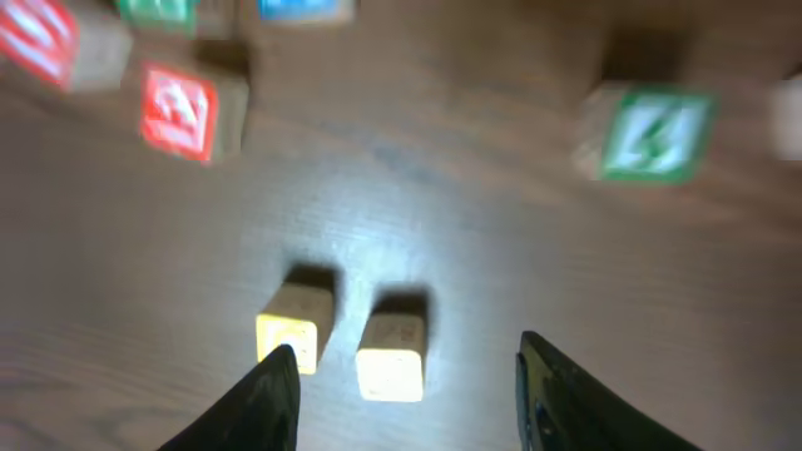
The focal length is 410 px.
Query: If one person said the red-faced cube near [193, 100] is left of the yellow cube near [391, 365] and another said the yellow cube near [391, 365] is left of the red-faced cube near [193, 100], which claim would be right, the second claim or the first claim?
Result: the first claim
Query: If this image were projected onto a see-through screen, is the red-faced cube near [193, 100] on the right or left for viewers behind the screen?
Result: right
